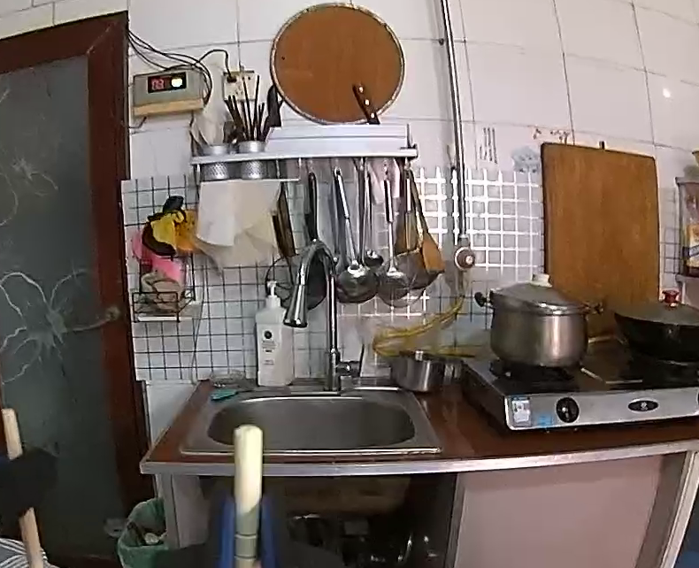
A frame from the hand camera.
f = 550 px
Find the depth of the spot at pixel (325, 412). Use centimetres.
127 centimetres.
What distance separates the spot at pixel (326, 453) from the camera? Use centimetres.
99 centimetres.
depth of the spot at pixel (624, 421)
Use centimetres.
107 centimetres.
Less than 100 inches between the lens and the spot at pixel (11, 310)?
Yes.
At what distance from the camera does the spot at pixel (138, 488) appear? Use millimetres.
1539 millimetres.
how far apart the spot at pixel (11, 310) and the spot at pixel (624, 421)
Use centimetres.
173 centimetres.
